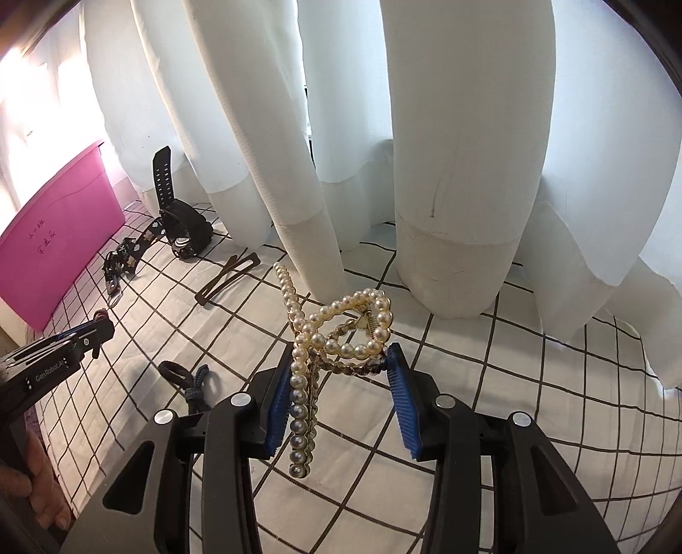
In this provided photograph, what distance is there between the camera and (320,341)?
0.10 metres

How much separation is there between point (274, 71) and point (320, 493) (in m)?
0.22

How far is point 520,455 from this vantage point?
0.05 m

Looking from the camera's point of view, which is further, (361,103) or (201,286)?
(201,286)

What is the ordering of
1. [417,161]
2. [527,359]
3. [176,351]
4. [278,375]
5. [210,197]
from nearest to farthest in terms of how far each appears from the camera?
[278,375] → [417,161] → [527,359] → [176,351] → [210,197]

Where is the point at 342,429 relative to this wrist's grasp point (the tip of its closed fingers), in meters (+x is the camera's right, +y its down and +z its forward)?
(-0.001, 0.046, 0.009)

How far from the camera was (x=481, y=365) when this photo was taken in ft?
0.50

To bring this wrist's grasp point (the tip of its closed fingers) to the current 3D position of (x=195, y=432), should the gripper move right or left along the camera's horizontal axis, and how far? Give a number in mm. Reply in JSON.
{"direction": "left", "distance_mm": 46}

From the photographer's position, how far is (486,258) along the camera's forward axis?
133mm

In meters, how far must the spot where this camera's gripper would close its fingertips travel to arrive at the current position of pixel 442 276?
0.08

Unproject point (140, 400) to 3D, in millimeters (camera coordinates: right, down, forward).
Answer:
(-165, 91, 153)

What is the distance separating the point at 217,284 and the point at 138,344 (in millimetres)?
103

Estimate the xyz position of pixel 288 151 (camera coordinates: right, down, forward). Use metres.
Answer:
(-0.028, -0.071, 0.120)

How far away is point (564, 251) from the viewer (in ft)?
0.43

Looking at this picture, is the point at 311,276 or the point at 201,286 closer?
the point at 311,276

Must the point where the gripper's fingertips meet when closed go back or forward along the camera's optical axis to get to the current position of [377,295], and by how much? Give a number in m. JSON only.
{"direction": "back", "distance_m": 0.025}

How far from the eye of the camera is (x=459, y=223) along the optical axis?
0.398 ft

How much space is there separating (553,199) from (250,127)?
209 mm

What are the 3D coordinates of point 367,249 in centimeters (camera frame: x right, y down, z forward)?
(2.2, -3.7, 23.5)

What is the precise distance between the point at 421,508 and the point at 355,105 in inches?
10.19

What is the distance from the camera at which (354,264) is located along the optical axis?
0.739 feet

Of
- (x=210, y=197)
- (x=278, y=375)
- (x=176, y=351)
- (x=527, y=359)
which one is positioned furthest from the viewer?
(x=210, y=197)

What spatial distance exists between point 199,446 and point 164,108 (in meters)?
0.42

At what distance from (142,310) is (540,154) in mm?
350

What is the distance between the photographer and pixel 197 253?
0.856ft

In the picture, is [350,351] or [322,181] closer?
[350,351]

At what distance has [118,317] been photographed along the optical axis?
216mm
